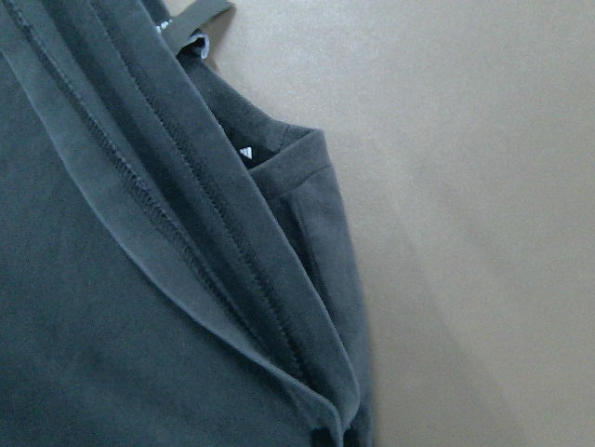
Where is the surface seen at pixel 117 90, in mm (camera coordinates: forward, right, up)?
(181, -76, 55)

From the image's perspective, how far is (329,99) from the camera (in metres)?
0.192

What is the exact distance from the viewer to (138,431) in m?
0.171

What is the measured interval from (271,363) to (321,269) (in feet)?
0.135

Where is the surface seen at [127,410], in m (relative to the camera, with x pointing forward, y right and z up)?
(0.174, -0.069, -0.076)

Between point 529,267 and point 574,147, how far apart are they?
0.174 feet

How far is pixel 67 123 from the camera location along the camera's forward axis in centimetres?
18.8

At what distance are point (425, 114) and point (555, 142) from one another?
0.177ft

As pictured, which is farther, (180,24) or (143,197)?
(180,24)

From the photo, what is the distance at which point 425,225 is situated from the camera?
180mm

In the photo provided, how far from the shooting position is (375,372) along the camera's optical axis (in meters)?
0.175

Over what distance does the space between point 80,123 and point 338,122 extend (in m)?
0.112

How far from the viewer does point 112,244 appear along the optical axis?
0.187 meters

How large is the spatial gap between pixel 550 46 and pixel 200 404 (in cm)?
20.9

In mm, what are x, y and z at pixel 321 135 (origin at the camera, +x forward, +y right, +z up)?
(178, 9, 36)

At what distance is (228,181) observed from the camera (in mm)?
172

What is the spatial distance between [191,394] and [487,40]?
0.194 metres

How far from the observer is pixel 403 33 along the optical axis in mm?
192

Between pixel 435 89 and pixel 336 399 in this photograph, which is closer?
pixel 336 399

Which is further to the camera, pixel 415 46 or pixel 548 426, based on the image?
pixel 415 46

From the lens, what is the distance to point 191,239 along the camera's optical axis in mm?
175
